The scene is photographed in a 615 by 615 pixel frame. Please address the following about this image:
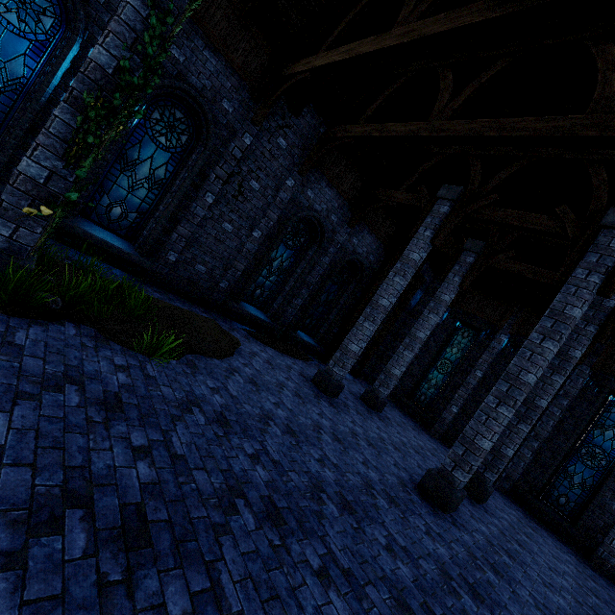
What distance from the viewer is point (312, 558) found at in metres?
3.07

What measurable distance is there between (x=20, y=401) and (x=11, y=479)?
858 millimetres

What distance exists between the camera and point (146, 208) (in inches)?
324

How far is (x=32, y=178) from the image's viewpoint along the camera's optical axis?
12.3 ft

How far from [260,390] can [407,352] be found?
6.77 m

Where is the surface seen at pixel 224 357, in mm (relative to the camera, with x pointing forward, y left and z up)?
(6797, 1837, -1115)

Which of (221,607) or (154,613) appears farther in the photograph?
(221,607)

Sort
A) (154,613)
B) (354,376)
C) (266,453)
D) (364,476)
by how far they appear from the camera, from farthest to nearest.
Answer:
(354,376) > (364,476) > (266,453) > (154,613)

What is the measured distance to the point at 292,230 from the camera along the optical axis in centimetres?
1113

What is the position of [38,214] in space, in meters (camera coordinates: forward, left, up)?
(3.85, 3.36, 1.16)

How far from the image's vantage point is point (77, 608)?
171 cm

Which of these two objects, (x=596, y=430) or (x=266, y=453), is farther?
(x=596, y=430)

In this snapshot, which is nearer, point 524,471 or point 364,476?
point 364,476

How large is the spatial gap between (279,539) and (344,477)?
7.54 feet

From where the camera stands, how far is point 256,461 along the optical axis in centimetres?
398

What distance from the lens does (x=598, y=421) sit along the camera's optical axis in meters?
11.3

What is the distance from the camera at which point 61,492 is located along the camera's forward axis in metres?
2.21

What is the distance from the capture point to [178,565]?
2.24 m

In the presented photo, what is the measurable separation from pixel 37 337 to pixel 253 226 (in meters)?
6.97

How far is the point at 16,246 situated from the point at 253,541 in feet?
14.7

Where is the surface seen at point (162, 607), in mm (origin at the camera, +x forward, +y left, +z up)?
(1949, 917, -1904)

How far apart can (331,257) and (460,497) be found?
8.52 m

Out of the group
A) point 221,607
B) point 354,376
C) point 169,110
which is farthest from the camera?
point 354,376
